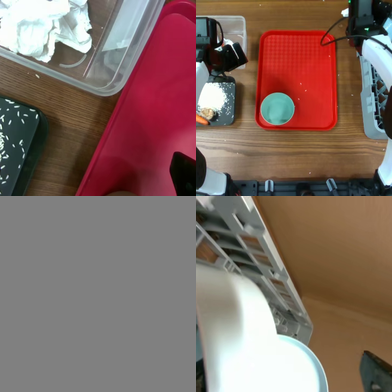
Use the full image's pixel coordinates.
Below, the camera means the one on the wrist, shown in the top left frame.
You point straight at the white tissue at 42,24 after moving 0.044 m left and 0.061 m up.
The camera's distance to the white tissue at 42,24 comes out to 0.180 m.
